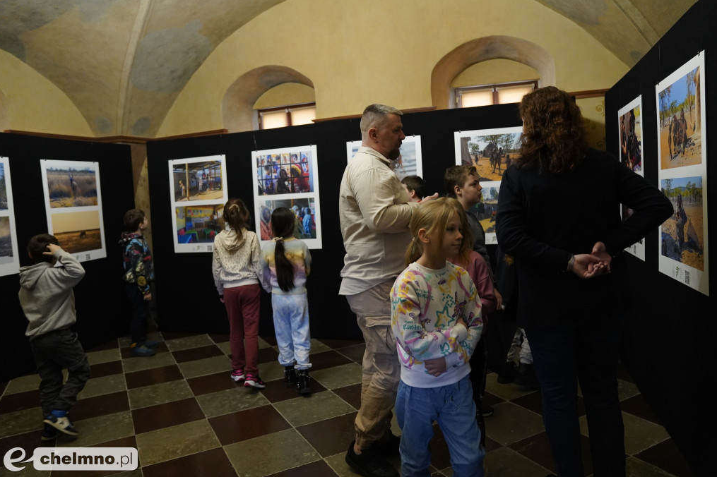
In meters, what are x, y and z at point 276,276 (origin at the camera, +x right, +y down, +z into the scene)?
(-0.73, 0.34, 4.68)

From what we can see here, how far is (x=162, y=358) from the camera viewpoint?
604cm

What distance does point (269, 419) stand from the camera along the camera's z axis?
412 cm

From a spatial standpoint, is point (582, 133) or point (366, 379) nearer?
point (582, 133)

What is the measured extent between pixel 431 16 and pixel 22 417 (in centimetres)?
664

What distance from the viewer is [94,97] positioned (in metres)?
8.19

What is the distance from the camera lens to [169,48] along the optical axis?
794cm

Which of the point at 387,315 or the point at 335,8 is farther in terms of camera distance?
the point at 335,8

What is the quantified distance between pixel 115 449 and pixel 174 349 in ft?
8.90

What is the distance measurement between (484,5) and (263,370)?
5.49 meters

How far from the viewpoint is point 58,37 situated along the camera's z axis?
23.8ft

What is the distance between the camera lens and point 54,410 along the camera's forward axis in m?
3.94

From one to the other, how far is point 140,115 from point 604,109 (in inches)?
274

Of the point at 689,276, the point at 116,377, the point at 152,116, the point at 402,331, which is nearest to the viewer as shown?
the point at 402,331

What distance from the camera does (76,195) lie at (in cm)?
664

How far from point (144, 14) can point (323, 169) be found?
3371mm

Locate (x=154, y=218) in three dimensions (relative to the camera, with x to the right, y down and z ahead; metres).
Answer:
(-2.90, -0.29, 7.43)

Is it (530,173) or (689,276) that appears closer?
(530,173)

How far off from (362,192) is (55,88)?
24.0ft

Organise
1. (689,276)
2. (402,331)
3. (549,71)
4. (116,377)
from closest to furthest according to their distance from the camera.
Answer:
(402,331) → (689,276) → (116,377) → (549,71)

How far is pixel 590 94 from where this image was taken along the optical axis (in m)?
6.72

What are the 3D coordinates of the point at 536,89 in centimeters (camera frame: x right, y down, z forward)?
(82, -68, 240)

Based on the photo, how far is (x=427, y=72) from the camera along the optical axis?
23.9 ft
